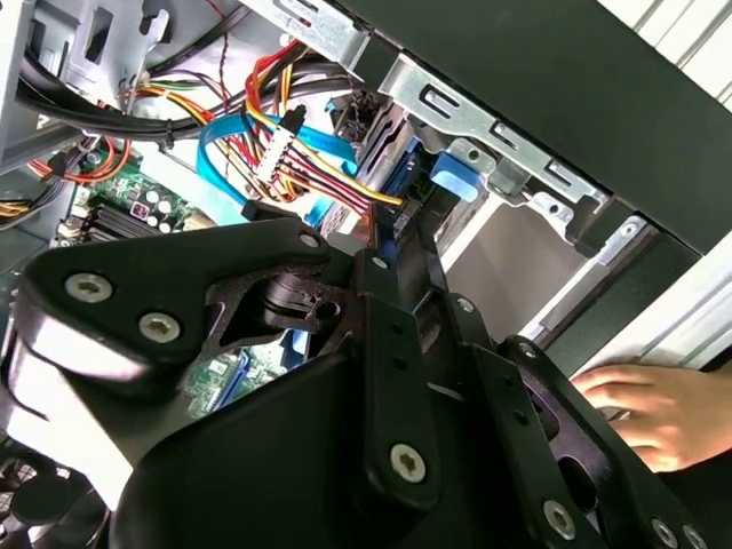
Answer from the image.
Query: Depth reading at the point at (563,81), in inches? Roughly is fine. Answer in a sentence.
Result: The point at (563,81) is at a depth of 5 in.
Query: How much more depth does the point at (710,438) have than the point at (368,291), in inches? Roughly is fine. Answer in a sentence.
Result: The point at (710,438) sits deeper in the scene than the point at (368,291), by 10 in.
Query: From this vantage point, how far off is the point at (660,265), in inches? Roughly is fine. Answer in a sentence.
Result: The depth of the point at (660,265) is 6 in.
